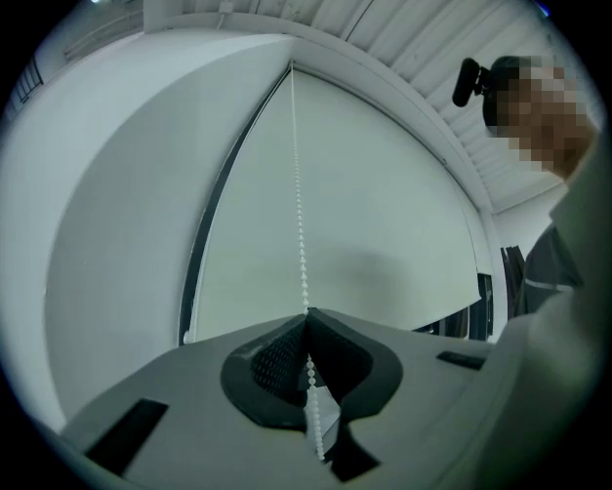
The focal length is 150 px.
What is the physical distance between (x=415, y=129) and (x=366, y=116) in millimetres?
656

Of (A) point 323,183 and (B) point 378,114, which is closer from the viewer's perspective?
(A) point 323,183

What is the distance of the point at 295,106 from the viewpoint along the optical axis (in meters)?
0.413

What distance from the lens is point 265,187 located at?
28.7 centimetres

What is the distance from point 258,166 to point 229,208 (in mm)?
121

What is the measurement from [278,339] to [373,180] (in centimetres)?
49.7

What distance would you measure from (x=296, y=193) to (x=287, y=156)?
4.46 inches

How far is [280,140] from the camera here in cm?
33.9

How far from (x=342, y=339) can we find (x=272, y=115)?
0.551 metres

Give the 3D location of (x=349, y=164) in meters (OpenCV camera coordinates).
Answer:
(0.135, -0.246, 0.404)

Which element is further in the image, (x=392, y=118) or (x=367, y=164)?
(x=392, y=118)

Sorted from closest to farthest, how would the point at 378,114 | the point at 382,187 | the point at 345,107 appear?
1. the point at 382,187
2. the point at 345,107
3. the point at 378,114

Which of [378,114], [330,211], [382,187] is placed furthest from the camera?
[378,114]

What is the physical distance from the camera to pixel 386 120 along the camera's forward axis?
734 millimetres

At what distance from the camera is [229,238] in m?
0.237

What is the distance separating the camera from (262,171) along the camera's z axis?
0.295 meters

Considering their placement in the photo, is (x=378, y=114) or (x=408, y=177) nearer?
(x=408, y=177)

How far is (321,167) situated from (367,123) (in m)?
0.535

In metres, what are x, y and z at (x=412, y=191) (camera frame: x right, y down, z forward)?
(0.444, -0.221, 0.514)

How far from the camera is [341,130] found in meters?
0.457

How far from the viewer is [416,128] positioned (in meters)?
0.834

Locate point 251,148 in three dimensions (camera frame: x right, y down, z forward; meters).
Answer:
(-0.131, -0.231, 0.301)

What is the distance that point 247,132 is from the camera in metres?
0.312
